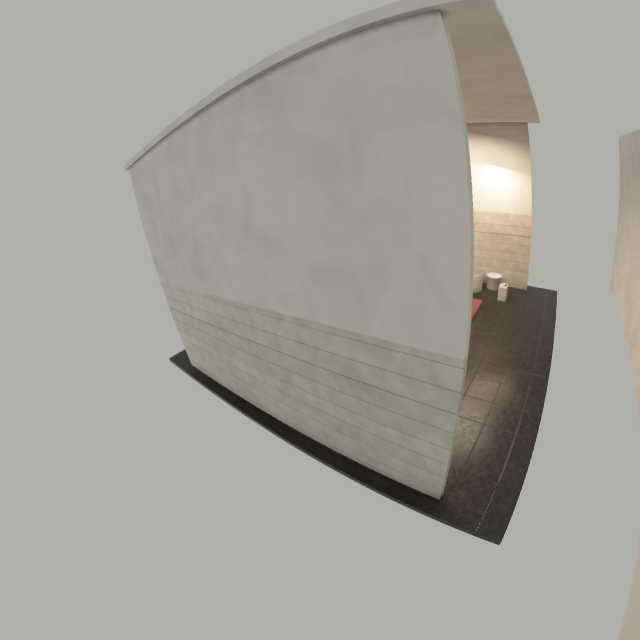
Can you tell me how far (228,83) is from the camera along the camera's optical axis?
1.368 meters

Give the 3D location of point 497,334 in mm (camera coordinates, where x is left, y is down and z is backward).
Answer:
(-2238, 183, -3516)

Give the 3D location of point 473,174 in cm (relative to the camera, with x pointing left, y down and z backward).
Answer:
(-243.7, -231.0, -419.5)

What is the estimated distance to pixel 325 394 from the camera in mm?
2164

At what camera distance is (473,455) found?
212.8 cm

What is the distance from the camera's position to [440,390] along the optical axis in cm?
147.0

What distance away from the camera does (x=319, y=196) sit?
142.7 cm

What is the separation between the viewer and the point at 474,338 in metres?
3.545

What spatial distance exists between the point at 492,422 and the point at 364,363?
155.1 cm

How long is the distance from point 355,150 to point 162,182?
82.01 inches

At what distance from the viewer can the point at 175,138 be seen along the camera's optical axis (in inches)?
78.64

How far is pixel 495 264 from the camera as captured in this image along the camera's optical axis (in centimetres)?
463.9

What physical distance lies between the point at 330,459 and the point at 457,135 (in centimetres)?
237.4

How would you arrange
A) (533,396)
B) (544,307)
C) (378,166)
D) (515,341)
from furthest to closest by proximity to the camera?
(544,307) → (515,341) → (533,396) → (378,166)

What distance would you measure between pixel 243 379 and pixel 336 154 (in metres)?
2.365

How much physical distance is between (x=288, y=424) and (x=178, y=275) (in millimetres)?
1869

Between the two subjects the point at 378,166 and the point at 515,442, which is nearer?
the point at 378,166

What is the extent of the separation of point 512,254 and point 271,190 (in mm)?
4382

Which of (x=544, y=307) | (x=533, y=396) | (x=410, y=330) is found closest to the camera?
(x=410, y=330)

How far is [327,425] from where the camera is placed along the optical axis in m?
2.352

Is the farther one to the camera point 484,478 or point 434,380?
point 484,478

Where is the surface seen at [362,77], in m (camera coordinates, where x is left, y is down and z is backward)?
(-0.171, -0.973, -0.988)

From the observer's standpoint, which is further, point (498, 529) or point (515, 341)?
point (515, 341)
